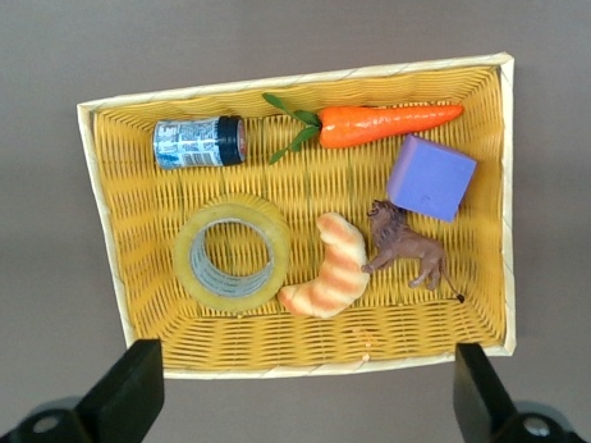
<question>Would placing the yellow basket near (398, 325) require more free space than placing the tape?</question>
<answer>Yes.</answer>
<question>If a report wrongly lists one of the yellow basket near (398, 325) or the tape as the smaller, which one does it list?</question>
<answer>The yellow basket.</answer>
